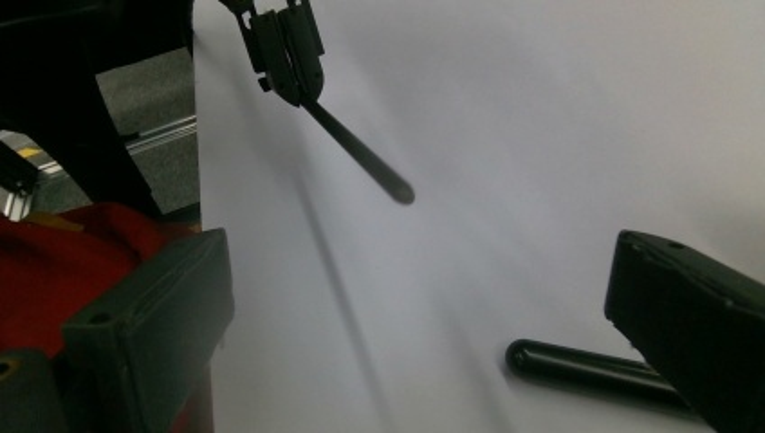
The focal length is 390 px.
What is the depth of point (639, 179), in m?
0.214
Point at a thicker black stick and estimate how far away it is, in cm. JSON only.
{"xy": [578, 367], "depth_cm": 15.5}
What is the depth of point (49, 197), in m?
1.257
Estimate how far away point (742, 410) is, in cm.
6.2
